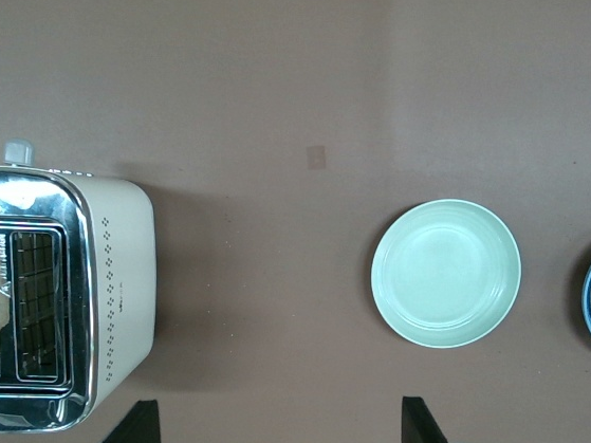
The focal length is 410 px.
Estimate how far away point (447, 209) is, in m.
0.535
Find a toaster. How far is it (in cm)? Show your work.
Position in the image: (115, 279)
Opposite edges: (61, 171), (61, 429)
Apparent span = 429 - 171 = 258 px
True span ≈ 24.4 cm
Depth = focal length · true span / apparent span = 410 · 24.4 / 258 = 38.8 cm
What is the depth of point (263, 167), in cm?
53.8
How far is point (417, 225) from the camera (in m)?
0.540
